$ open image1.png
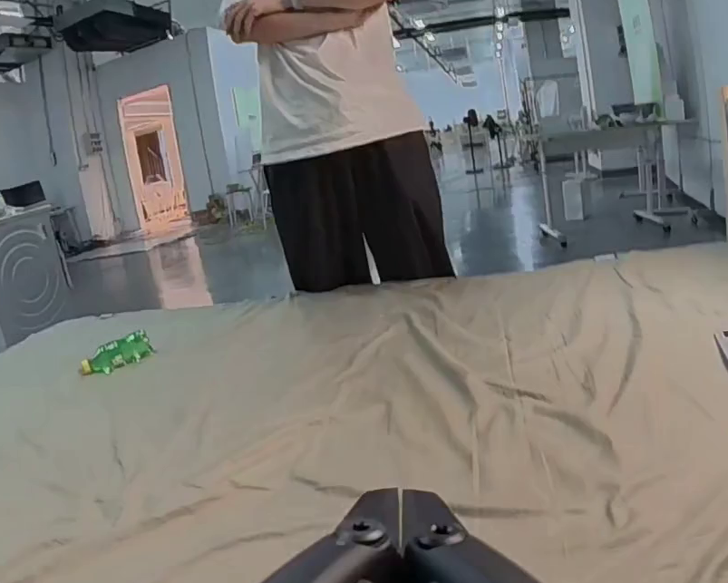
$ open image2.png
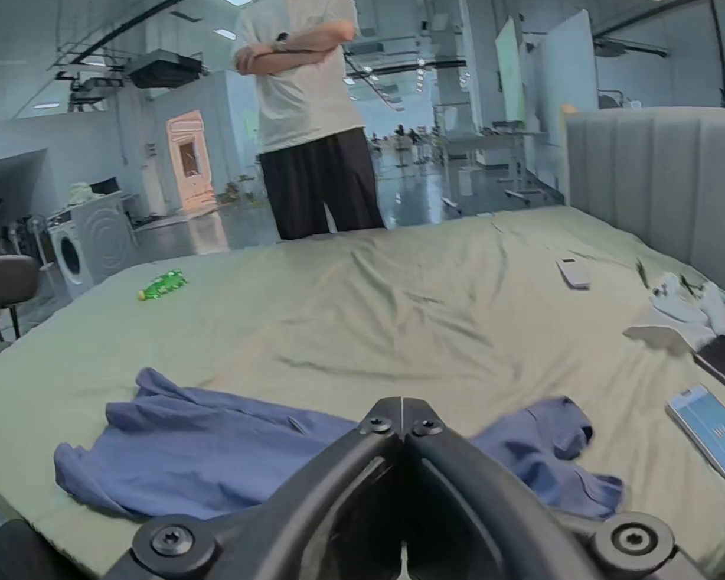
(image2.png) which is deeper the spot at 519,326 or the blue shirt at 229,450 spot at 519,326
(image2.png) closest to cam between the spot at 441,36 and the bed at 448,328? bed at 448,328
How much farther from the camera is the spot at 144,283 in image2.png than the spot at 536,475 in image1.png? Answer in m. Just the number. 0.608
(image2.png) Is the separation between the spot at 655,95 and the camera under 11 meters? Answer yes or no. yes
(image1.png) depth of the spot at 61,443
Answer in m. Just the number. 0.712
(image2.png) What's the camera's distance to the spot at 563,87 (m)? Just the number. 2.404
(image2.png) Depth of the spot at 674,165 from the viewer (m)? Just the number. 0.474
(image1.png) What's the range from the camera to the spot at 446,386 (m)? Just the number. 0.706
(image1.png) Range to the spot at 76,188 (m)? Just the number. 7.081
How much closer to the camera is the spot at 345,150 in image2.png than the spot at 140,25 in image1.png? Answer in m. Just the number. 5.419
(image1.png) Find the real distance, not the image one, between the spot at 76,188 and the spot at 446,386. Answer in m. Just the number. 8.017
